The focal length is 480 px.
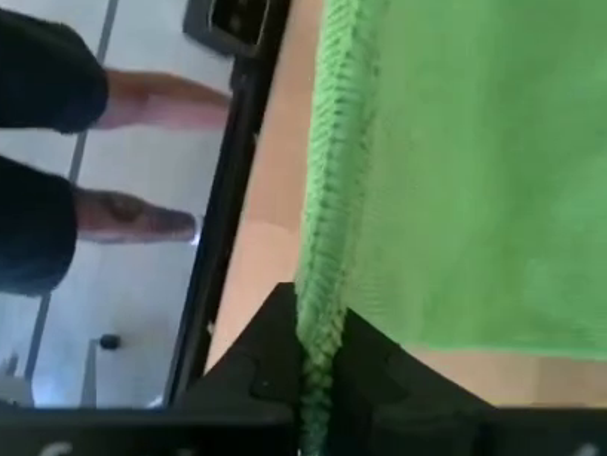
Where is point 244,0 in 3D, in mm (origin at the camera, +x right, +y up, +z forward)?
(-37, 139, 295)

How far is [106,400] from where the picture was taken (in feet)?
5.34

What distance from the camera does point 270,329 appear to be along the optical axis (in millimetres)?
82

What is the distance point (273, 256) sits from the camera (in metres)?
0.30

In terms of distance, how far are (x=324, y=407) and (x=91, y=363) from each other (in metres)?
1.79

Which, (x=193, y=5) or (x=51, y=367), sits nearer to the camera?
(x=193, y=5)

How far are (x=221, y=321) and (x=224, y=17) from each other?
191 mm

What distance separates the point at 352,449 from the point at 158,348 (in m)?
1.57

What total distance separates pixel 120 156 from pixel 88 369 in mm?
772

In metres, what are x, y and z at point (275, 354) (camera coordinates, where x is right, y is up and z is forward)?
(-0.004, -0.019, 0.072)

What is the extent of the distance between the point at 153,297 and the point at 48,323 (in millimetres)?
669

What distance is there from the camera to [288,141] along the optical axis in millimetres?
306

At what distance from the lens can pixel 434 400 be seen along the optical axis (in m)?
0.06

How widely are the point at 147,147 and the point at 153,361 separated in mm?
735

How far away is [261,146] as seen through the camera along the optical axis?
319 mm

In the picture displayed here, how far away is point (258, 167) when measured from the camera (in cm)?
31.7

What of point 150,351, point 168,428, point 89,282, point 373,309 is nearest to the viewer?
point 168,428

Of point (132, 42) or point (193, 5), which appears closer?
point (193, 5)

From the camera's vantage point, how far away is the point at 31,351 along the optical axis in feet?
6.29

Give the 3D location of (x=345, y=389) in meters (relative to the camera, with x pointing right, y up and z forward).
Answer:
(0.006, -0.024, 0.072)

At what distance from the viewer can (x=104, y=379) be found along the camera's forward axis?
5.416 ft

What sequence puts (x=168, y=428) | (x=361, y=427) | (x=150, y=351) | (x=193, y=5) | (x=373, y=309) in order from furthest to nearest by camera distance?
(x=150, y=351) > (x=193, y=5) > (x=373, y=309) > (x=361, y=427) > (x=168, y=428)

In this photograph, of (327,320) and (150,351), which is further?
(150,351)
